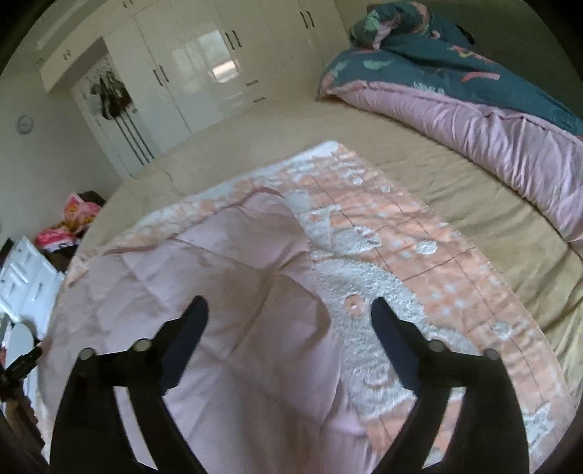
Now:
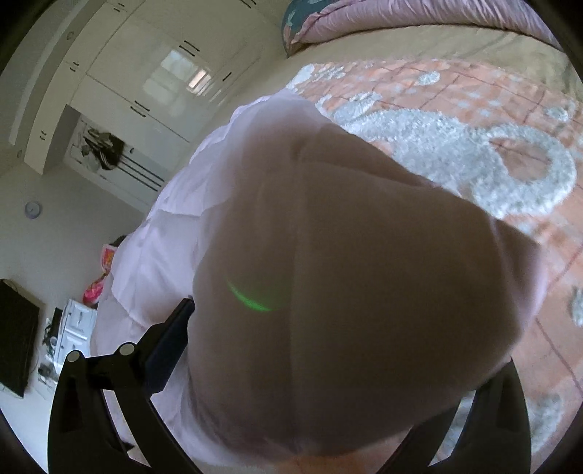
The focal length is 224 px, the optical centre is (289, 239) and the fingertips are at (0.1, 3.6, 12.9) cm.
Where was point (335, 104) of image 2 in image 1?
[341, 223]
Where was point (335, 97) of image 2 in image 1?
[343, 214]
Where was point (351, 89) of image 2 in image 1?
[360, 214]
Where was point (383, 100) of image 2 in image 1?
[380, 251]
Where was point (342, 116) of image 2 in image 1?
[341, 243]
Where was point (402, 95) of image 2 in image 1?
[397, 254]
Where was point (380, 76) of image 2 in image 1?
[390, 215]
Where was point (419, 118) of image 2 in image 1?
[397, 293]
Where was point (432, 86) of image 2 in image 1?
[424, 260]
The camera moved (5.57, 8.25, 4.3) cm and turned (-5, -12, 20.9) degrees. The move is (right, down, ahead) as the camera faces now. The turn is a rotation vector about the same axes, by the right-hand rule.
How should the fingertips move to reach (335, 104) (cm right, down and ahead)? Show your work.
Match in image 1: (341, 223)
Lens distortion: too large to triangulate
Estimated depth ≈ 23.0 cm
Right of the camera ≈ 5.5 cm
Down from the camera ≈ -16.2 cm
Offset = (right, down, depth) − fingertips = (5.5, -16.2, 23.0) − (0.1, 3.6, 12.9) = (5.4, -19.8, 10.1) cm
Is that point where the fingertips would close? no
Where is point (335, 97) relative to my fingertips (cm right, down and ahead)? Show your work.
Match in image 1: (343, 214)
Lens distortion: too large to triangulate
Estimated depth ≈ 24.1 cm
Right of the camera ≈ 5.8 cm
Down from the camera ≈ -18.2 cm
Offset = (right, down, depth) − fingertips = (5.8, -18.2, 24.1) − (0.1, 3.6, 12.9) = (5.7, -21.8, 11.2) cm
Is that point where the fingertips would close? no
